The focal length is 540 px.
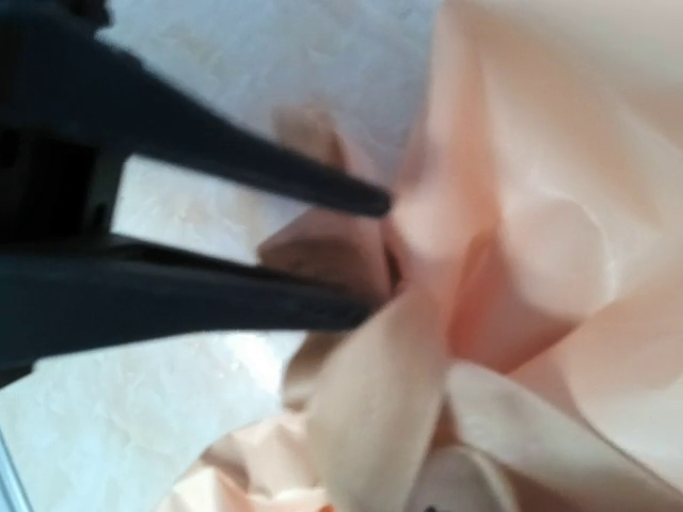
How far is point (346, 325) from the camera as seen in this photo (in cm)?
10.8

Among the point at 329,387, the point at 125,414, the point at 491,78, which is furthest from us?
the point at 125,414

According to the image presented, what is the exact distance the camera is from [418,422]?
10.3 centimetres

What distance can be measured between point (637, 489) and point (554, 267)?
60 mm

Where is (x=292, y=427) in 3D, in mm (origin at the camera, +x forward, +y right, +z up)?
(144, -12, -46)

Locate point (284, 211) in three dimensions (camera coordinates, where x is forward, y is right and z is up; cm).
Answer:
(21.0, -2.0, 1.7)

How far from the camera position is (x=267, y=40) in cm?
23.7

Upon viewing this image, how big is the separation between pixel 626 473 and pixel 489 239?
68 mm

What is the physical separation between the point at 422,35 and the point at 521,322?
0.121m

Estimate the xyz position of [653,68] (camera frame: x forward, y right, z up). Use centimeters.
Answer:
(10.2, 6.7, 4.0)

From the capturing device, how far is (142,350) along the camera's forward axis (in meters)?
0.231

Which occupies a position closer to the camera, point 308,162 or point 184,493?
point 308,162

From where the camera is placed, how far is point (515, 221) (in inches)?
5.37

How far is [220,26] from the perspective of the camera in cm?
25.6

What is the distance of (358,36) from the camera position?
0.212 metres

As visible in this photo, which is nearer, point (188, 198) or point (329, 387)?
point (329, 387)

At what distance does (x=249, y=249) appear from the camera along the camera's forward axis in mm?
214

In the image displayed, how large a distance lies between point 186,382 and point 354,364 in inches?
5.13

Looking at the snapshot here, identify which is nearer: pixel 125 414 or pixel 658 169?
pixel 658 169

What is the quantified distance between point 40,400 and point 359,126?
216 millimetres

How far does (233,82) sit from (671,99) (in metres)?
0.189

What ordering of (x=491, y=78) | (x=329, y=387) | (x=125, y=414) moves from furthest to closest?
(x=125, y=414), (x=491, y=78), (x=329, y=387)

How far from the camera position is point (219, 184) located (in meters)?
0.230
